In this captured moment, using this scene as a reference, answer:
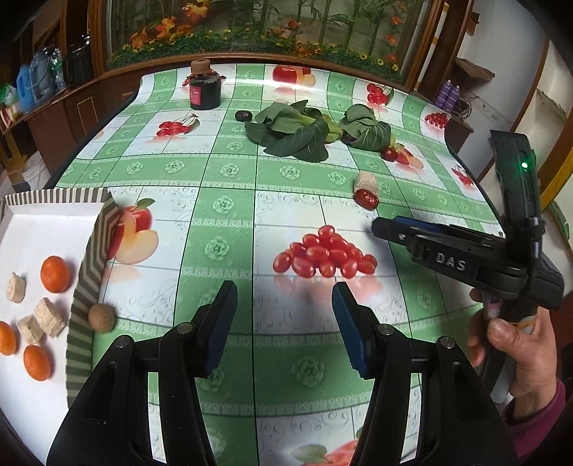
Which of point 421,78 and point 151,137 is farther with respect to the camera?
point 421,78

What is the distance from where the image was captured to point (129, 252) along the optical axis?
162 millimetres

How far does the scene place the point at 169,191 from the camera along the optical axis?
208 millimetres

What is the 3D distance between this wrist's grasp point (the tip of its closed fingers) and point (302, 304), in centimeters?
4.1

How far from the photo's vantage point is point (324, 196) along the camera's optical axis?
9.34 inches

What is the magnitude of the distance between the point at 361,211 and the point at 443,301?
0.139 m

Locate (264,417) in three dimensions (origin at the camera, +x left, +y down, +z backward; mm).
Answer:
(13, 122, -110)

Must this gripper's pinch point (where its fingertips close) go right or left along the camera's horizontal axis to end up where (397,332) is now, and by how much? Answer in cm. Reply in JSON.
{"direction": "right", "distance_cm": 4.3}

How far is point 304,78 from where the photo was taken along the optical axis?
38.3 centimetres

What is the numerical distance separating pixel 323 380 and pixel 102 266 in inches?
7.94

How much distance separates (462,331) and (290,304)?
195 mm

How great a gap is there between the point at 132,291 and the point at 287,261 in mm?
133

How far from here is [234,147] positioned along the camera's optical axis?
267 millimetres

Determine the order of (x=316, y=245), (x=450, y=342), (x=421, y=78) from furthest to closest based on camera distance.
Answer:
(x=421, y=78) → (x=316, y=245) → (x=450, y=342)

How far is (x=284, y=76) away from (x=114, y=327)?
49.6 centimetres

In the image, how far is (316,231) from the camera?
20.7 cm

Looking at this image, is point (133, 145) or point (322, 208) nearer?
point (322, 208)

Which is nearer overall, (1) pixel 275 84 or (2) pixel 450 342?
(2) pixel 450 342

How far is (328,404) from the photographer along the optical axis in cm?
12.0

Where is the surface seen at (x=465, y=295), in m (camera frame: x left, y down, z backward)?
(-0.219, 0.073, -0.191)

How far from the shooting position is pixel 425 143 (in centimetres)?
42.0

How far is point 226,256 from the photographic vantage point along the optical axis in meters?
0.178

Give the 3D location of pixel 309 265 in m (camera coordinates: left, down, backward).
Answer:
(-0.022, 0.026, -0.185)

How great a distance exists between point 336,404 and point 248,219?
6.85 inches

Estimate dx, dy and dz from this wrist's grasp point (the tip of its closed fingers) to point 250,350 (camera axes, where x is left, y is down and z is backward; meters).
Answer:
(0.023, 0.046, -0.008)

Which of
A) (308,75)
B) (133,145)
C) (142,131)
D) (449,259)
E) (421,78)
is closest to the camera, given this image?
(449,259)

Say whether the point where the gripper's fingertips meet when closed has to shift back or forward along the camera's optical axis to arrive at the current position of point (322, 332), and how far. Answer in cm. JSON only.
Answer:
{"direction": "forward", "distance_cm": 2.3}
